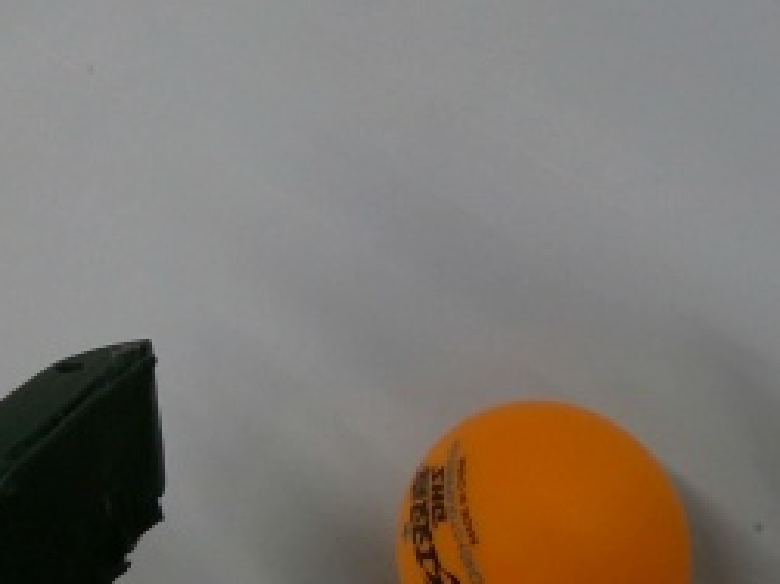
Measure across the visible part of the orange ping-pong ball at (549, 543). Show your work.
Actual size ~ 3.8 cm
Edges: (396, 543), (691, 543)
Apparent size = 691 - 396 = 295 px
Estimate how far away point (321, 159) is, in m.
0.16
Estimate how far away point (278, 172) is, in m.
0.16
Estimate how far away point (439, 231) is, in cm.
14.7
